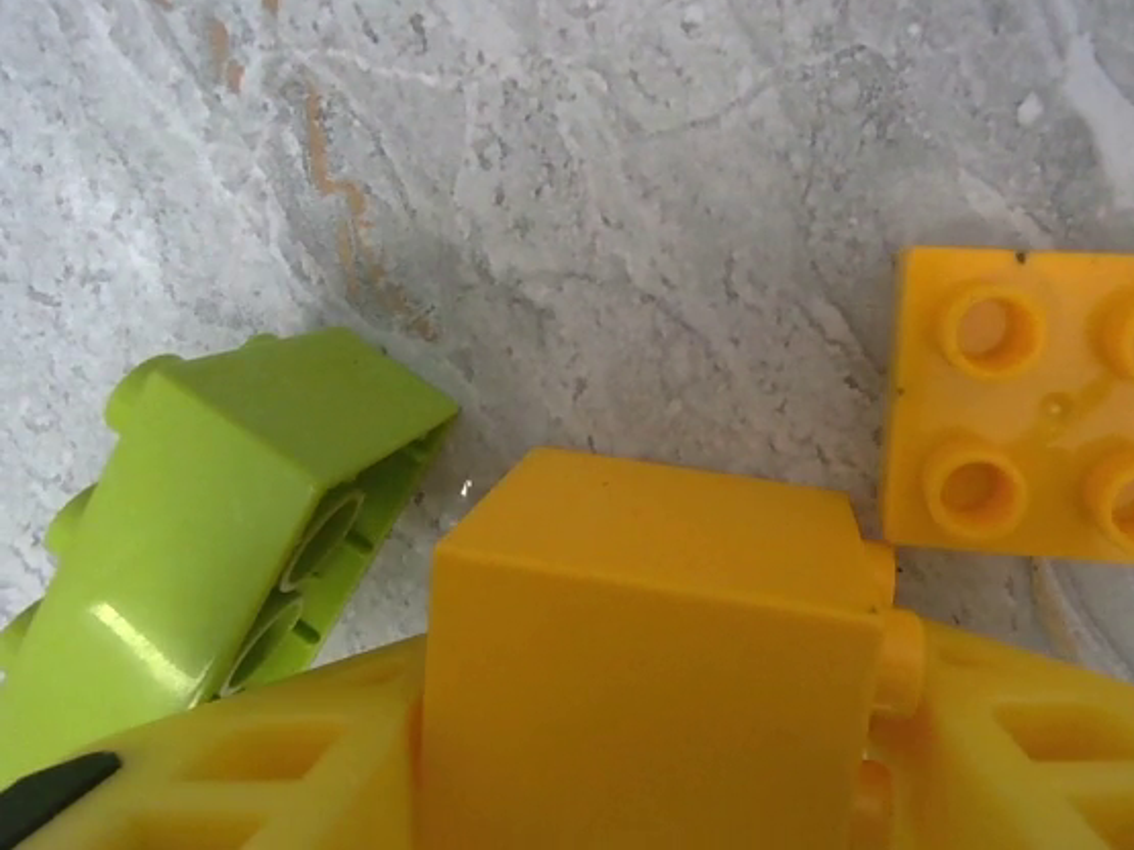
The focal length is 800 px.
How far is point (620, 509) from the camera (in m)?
0.080
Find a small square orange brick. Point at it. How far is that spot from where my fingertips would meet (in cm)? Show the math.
Where the fingertips would meet: pixel (665, 662), depth ≈ 9.3 cm
Small square orange brick: pixel (1059, 381), depth ≈ 7.8 cm
Ahead = object depth - fingertip depth = 7.8 - 9.3 = -1.5 cm
Right of the fingertips ≈ 3.9 cm
Down from the fingertips ≈ -3.3 cm
Distance = √(ahead² + right² + down²) = √((-1.5)² + 3.9² + (-3.3)²) = 5.3 cm
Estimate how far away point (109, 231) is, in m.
0.104
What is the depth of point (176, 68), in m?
0.099
